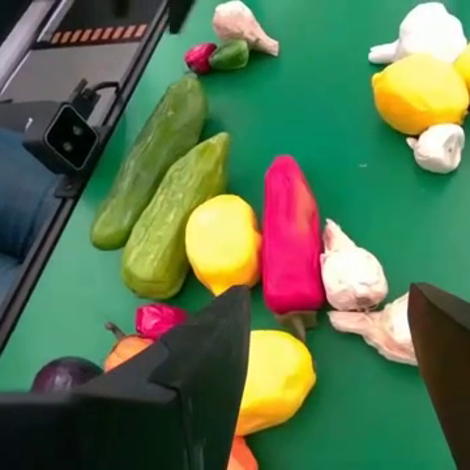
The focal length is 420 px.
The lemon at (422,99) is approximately six centimetres in width.
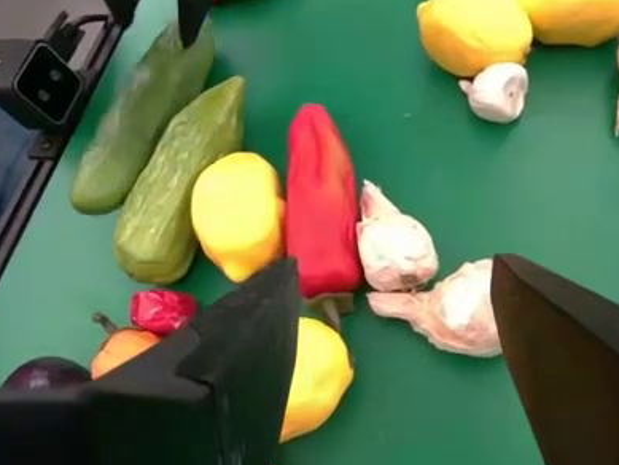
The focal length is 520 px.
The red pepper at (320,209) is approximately four centimetres in width.
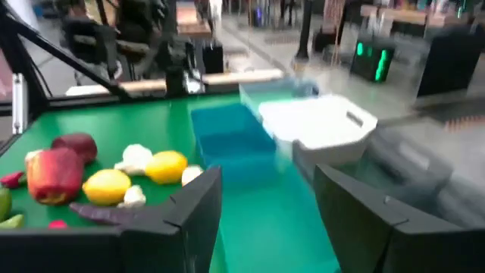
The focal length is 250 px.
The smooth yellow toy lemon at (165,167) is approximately six centimetres in width.
